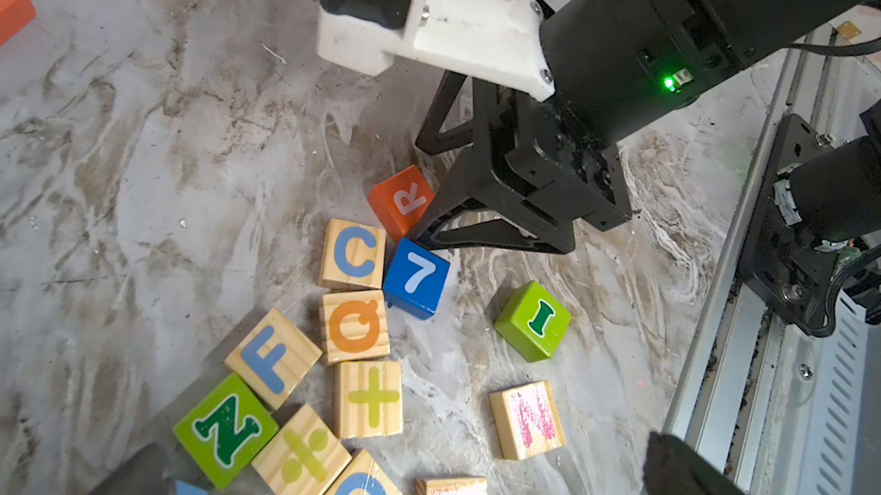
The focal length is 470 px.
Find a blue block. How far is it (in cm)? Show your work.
Location: (415, 277)
Edges: (404, 310), (427, 251)
Apparent size = √((427 - 404)² + (310 - 251)²) = 63 px
Physical size ≈ 3.1 cm
Distance from the camera = focal length · physical size / apparent size = 470 · 3.1 / 63 = 23.1 cm
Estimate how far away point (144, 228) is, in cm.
22.0
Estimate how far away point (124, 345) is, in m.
0.200
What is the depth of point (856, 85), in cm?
52.8
